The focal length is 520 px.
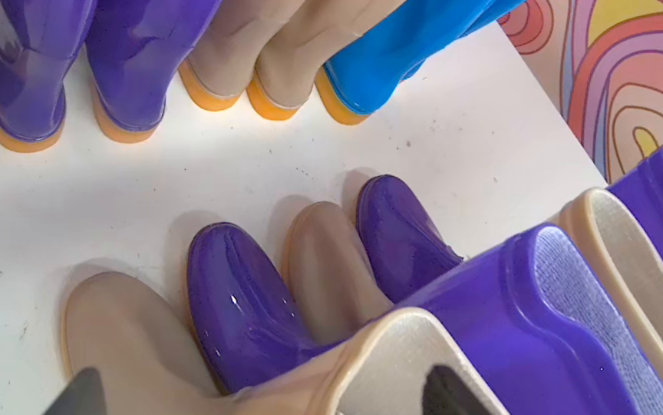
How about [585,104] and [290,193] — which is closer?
[290,193]

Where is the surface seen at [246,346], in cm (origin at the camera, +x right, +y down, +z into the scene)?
(-6.4, 9.0, 38.8)

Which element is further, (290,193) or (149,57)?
(290,193)

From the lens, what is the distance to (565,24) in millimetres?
833

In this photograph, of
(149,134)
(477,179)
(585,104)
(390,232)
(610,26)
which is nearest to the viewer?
(149,134)

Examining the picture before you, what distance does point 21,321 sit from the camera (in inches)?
14.52

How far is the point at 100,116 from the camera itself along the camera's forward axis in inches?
17.11

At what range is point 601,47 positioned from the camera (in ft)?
2.632

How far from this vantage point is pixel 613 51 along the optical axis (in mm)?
792

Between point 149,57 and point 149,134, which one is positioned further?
point 149,134

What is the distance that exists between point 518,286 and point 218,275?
0.767 feet

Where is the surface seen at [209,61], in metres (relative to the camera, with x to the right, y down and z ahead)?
(-0.118, -0.130, 0.466)

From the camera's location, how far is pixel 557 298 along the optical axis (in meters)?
0.243

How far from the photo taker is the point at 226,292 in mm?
402

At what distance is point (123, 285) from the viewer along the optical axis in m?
0.376

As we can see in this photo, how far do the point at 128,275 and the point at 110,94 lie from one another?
140mm

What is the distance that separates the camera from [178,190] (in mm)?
466

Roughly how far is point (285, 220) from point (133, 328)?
0.194 meters

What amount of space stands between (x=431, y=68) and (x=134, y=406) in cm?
55.3

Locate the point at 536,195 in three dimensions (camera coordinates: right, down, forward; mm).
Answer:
(257, -22, 713)

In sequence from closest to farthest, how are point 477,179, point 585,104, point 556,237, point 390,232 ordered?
point 556,237, point 390,232, point 477,179, point 585,104

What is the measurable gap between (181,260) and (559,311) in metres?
0.303

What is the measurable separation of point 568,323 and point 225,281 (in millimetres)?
242
